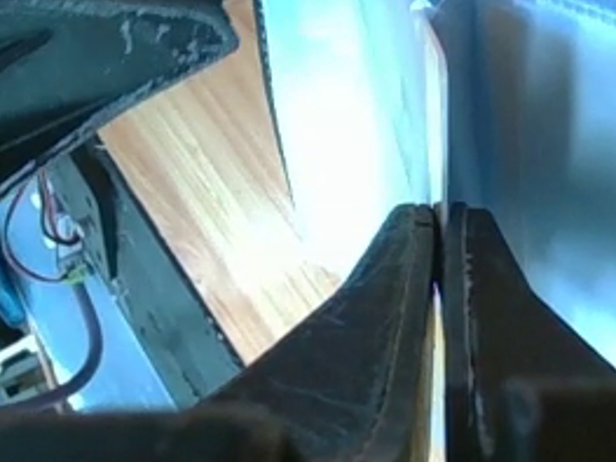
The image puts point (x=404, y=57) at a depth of 16 centimeters.
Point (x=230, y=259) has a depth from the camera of 34 centimeters.
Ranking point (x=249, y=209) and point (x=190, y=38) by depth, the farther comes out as point (x=249, y=209).
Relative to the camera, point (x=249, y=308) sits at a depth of 34 centimeters.
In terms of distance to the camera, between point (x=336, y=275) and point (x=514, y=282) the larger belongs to point (x=336, y=275).
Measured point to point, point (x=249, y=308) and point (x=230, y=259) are 2 centimeters apart.
